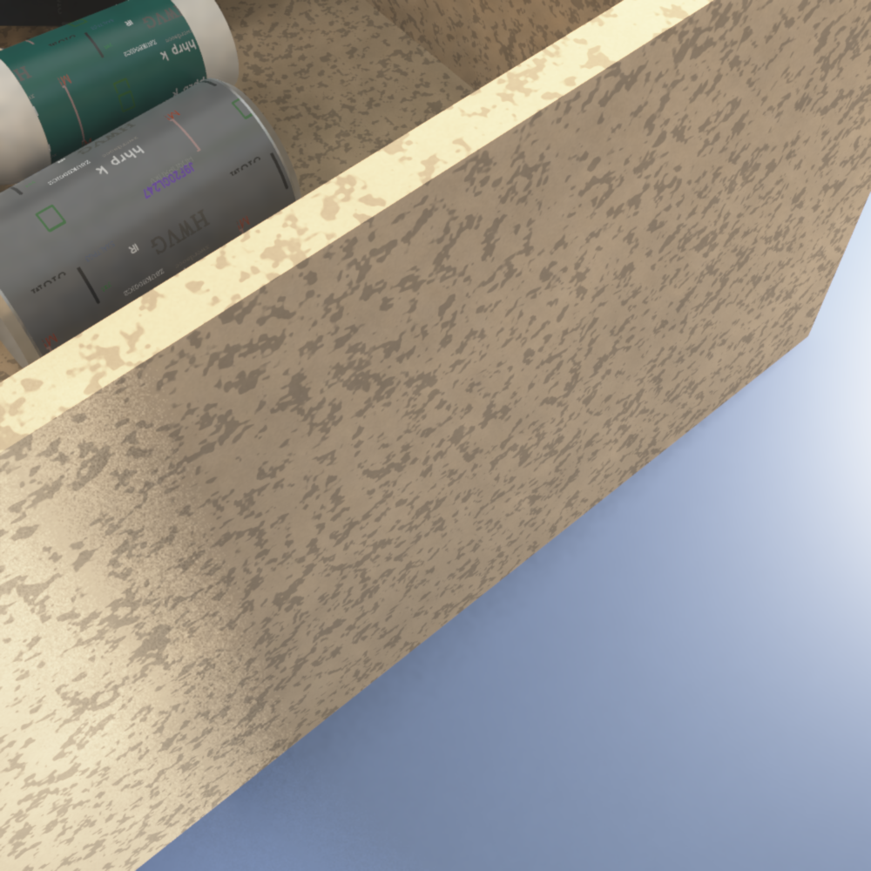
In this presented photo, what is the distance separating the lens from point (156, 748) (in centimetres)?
31.6

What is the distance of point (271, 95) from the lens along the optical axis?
1.769ft

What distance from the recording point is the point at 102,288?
42.6cm

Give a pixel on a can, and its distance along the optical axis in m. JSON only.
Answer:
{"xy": [134, 212], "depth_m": 0.426}

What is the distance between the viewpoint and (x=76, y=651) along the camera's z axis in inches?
9.94

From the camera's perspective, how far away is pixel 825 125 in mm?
333

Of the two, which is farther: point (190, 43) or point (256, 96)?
point (256, 96)

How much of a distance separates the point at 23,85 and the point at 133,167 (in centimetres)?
5.2

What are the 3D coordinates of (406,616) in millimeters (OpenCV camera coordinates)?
(-9, 57, 378)

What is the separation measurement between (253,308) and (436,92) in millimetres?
354

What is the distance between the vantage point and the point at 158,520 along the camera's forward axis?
0.784 feet

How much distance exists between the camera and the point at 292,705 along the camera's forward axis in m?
0.363

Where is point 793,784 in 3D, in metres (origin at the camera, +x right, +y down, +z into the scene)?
(0.114, 0.111, 0.381)

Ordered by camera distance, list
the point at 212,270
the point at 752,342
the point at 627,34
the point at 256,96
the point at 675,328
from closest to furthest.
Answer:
the point at 212,270 → the point at 627,34 → the point at 675,328 → the point at 752,342 → the point at 256,96

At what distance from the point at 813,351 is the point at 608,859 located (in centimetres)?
21.3

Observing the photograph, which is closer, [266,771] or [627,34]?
[627,34]

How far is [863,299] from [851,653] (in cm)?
15.3

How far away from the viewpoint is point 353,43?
1.824ft
